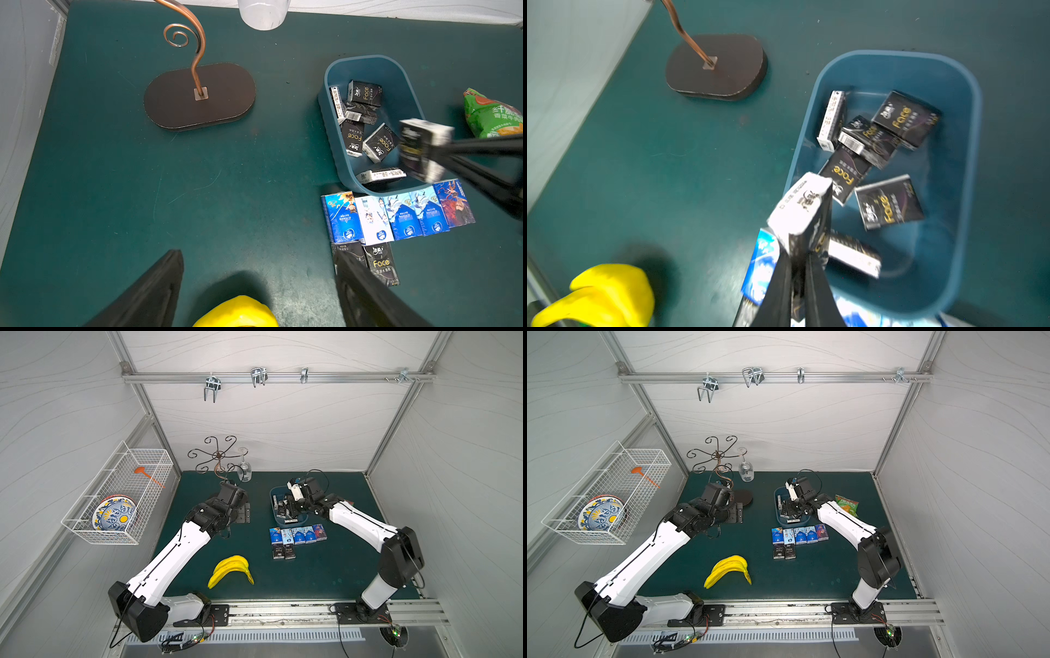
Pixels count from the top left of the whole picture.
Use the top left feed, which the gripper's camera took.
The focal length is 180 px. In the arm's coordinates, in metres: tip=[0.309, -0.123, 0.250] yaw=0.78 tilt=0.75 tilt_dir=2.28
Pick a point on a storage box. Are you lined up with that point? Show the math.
Storage box: at (402, 82)
Spot straight below the gripper: (251, 229)
Error right in the picture ≈ 0.272 m
Error up in the picture ≈ 0.236 m
Picture right, in the arm's axes = (cos(yaw), sin(yaw)) = (cos(0.78), sin(0.78)) = (0.711, 0.703)
Picture up, in the arm's axes = (-sin(yaw), cos(yaw)) = (-0.703, 0.711)
Move = error right × picture right + error up × picture up = 0.272 × (0.711, 0.703) + 0.236 × (-0.703, 0.711) = (0.027, 0.359) m
Goal = tip + move = (0.309, -0.123) + (0.027, 0.359) = (0.336, 0.236) m
Distance to move = √(0.027² + 0.359²) = 0.360 m
Lined up (within 0.02 m)? 0.360 ≥ 0.02, so no
